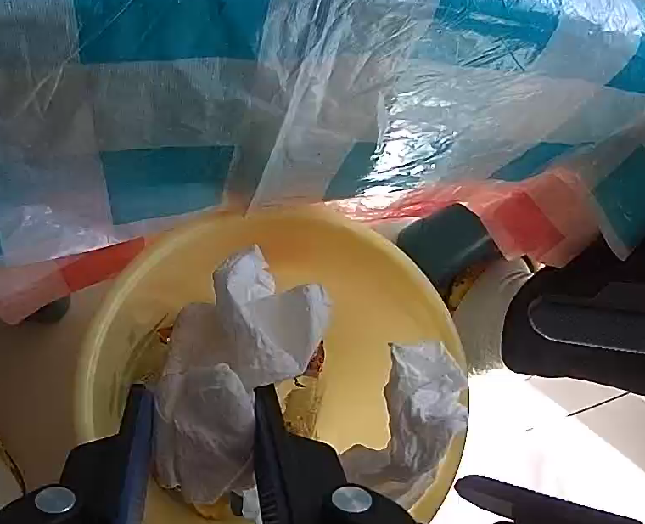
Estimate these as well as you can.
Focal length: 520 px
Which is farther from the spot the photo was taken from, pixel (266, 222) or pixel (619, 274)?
I think pixel (619, 274).
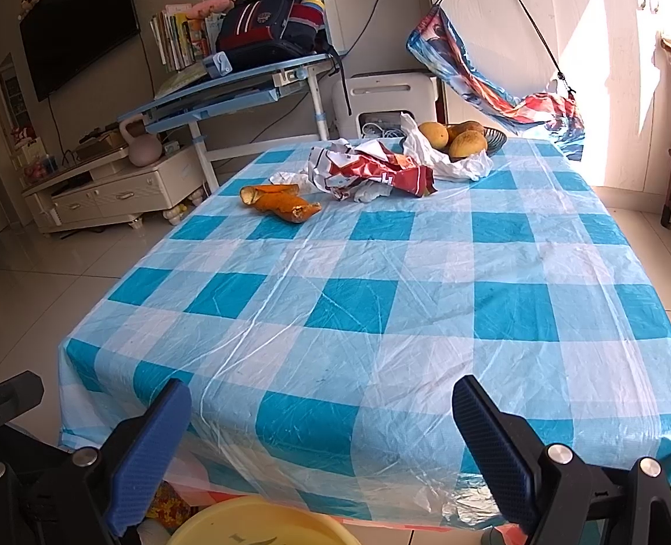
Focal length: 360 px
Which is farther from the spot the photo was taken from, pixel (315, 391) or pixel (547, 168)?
I think pixel (547, 168).
